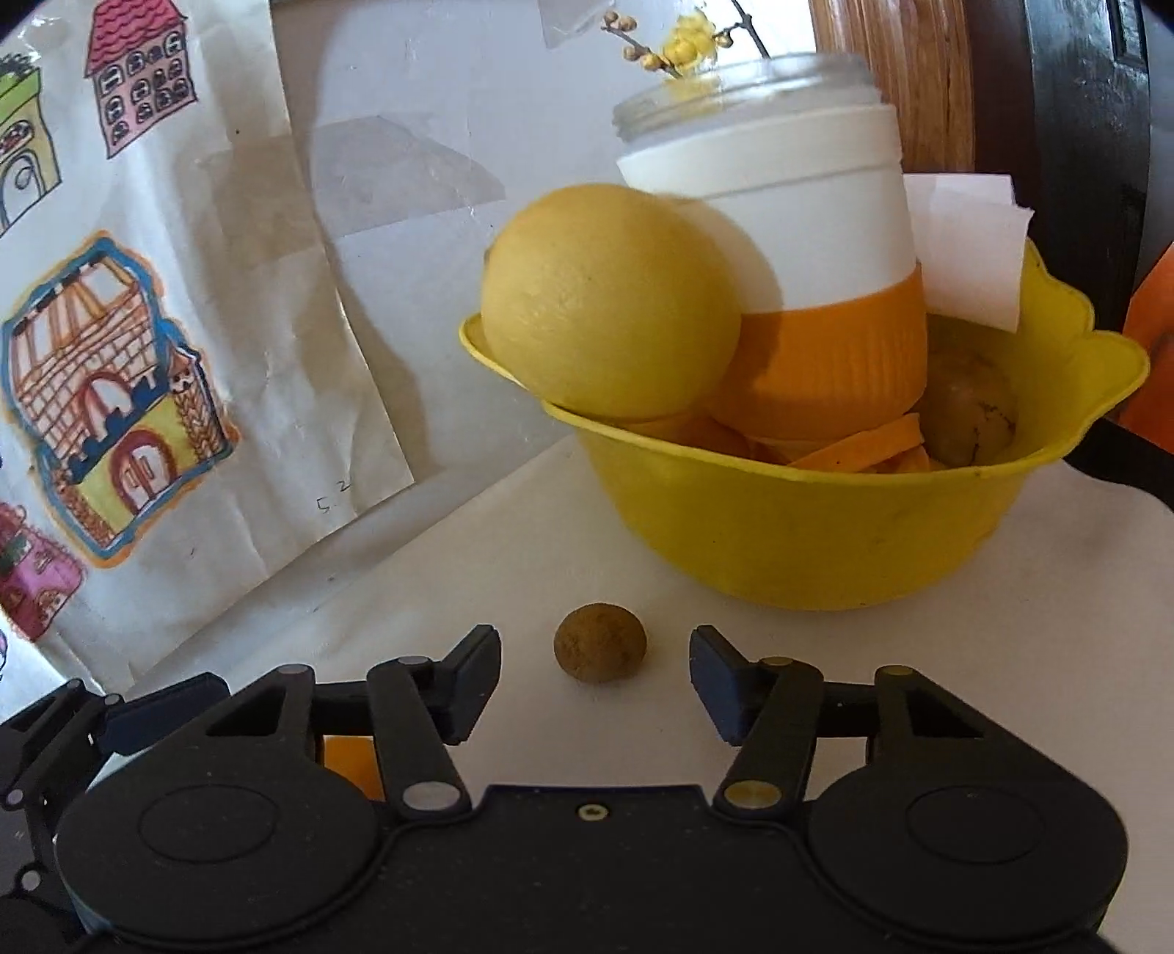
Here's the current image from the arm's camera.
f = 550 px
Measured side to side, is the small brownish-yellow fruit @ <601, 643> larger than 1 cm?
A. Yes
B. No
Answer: A. Yes
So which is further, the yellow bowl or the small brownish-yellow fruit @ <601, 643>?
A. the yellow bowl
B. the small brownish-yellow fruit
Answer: B. the small brownish-yellow fruit
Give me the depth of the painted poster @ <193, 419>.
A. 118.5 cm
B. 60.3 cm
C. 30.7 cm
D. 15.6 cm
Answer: D. 15.6 cm
